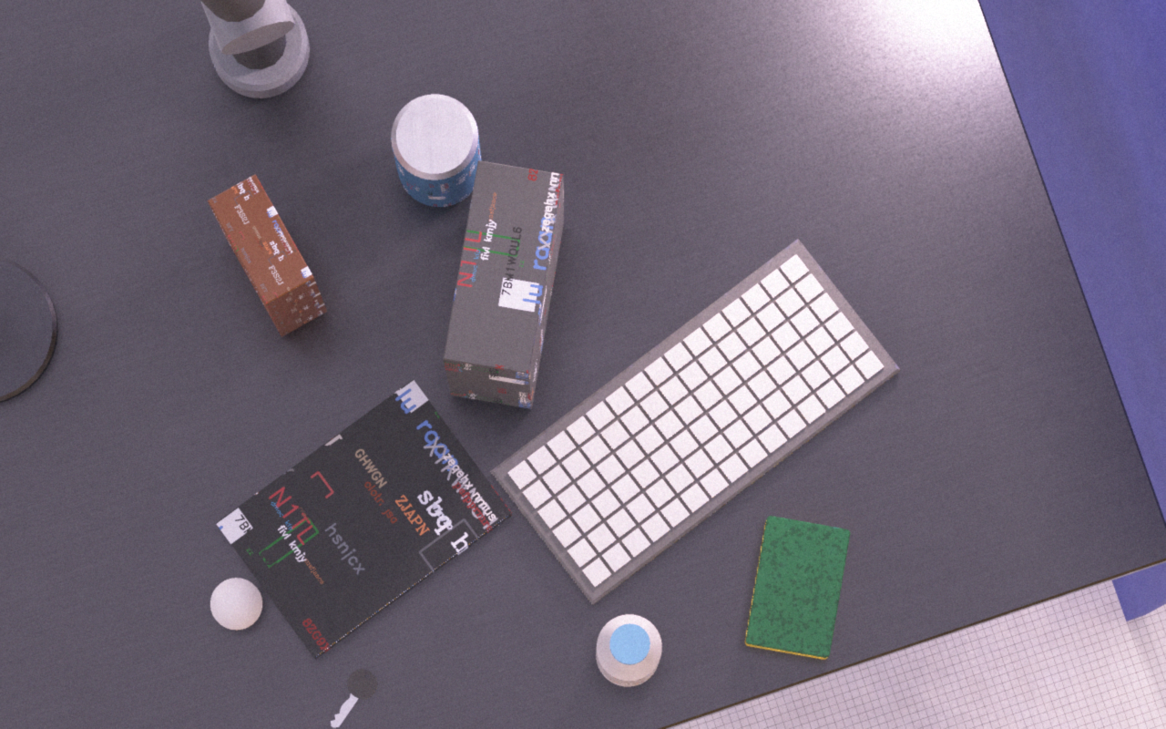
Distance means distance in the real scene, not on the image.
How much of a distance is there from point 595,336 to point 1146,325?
1.726 feet

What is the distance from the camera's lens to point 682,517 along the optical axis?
3.063 m

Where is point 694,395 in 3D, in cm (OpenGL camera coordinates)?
(8.7, -2.4, -307.9)

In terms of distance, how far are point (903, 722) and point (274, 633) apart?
1.040 metres

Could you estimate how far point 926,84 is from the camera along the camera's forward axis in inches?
123.18

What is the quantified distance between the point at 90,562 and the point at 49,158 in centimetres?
32.1

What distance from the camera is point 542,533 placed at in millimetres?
3064

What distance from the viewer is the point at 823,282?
3092 millimetres

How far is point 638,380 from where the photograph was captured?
3.078 m

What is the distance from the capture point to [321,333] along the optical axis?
3.100m

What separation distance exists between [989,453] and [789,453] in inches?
6.18

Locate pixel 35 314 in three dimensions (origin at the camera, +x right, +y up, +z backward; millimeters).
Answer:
(-426, 39, -3087)

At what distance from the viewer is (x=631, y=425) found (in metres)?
3.073

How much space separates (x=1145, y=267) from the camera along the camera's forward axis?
326.8cm
